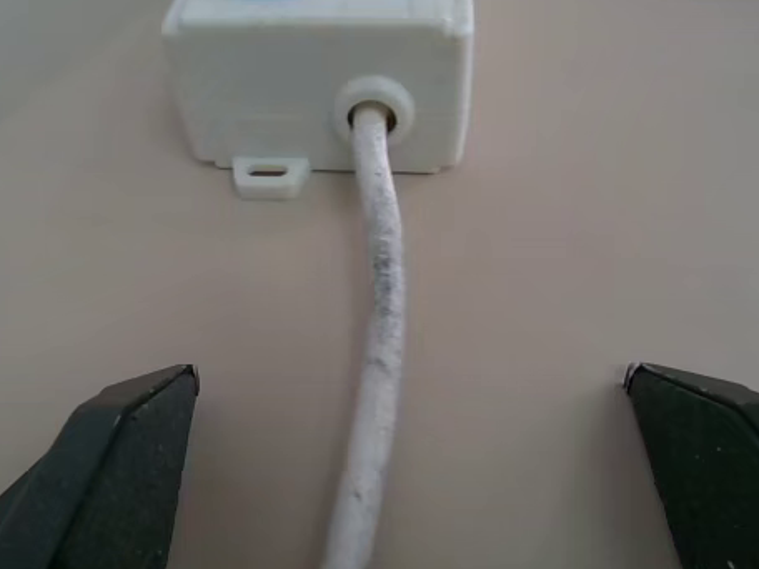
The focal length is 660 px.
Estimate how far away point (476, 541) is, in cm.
8.8
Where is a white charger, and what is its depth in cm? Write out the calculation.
Position in the image: (287, 30)
Edge pixels: (173, 68), (471, 68)
Span in pixels = 471 - 173 = 298 px
Real span ~ 5.2 cm
Distance = focal length * real span / span in pixels = 660 * 5.2 / 298 = 11.5 cm
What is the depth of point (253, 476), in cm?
9.3
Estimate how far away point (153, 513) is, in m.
0.079
